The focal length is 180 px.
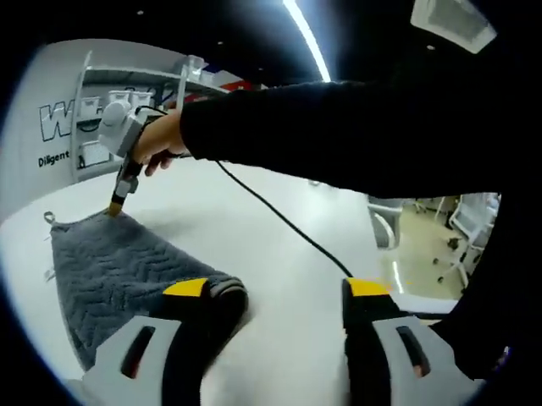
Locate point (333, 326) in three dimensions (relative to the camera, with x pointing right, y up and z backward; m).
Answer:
(0.057, -0.119, -0.135)

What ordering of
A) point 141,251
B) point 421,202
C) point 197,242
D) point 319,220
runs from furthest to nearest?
point 421,202
point 319,220
point 197,242
point 141,251

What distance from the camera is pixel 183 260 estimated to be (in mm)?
172

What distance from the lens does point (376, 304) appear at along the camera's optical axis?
70mm

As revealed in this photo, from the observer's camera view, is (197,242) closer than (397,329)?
No

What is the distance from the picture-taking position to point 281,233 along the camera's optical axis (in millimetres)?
302

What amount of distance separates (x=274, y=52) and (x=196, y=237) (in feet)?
12.400

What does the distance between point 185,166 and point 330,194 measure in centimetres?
74.9

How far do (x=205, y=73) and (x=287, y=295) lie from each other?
124.18 inches

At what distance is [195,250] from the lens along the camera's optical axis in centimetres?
23.1

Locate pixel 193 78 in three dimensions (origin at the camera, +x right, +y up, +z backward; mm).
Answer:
(-1191, 1842, -1983)

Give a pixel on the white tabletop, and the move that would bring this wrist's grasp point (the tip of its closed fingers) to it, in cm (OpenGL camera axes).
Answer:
(279,255), offset (1.1, -2.3, -12.1)

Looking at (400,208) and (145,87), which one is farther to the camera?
(145,87)

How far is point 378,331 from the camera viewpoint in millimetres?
48

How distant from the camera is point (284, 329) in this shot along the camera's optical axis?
133mm

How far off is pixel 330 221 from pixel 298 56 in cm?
381.0

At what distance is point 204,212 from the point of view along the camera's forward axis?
353mm

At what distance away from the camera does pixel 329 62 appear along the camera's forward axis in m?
2.795
